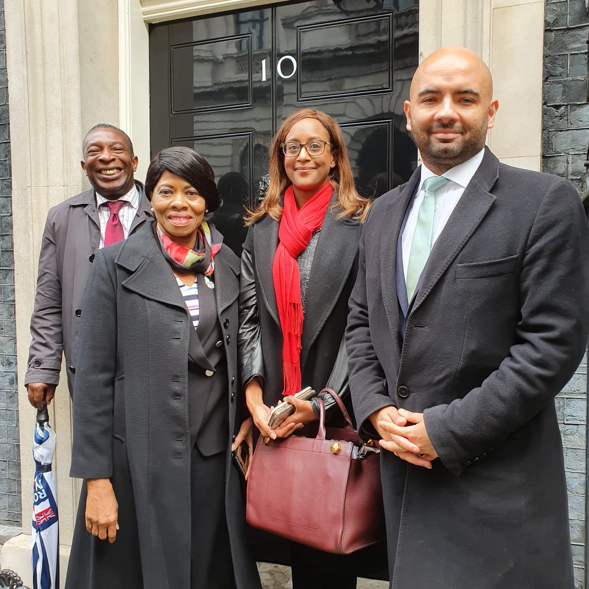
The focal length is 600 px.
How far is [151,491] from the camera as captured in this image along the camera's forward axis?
2301 mm

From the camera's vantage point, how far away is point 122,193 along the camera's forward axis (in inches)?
125

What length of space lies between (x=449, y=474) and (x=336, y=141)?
143 cm

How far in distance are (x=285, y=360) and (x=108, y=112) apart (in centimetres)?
228

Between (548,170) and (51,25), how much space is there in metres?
2.91

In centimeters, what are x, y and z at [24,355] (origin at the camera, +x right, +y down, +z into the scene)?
(-169, 38, 375)

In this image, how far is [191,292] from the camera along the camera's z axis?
2402 mm

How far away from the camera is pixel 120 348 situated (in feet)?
7.69

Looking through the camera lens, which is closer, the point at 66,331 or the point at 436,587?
the point at 436,587

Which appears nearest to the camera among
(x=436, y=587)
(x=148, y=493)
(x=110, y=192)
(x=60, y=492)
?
(x=436, y=587)

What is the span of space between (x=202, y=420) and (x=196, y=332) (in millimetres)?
355

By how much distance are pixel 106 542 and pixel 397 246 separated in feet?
5.29

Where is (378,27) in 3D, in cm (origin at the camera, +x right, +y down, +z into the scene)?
(47, -152, 341)

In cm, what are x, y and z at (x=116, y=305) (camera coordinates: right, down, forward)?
(-70, 4, 234)

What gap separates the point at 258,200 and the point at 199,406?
1.76m

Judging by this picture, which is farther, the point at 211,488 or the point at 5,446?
the point at 5,446

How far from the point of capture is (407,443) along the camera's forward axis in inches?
67.1

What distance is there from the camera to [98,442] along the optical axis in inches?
90.5

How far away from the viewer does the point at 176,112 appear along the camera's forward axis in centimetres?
399

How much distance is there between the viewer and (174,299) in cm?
231

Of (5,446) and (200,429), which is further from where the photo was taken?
(5,446)

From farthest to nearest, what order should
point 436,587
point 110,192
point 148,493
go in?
point 110,192 → point 148,493 → point 436,587

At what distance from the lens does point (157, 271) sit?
2.35 m
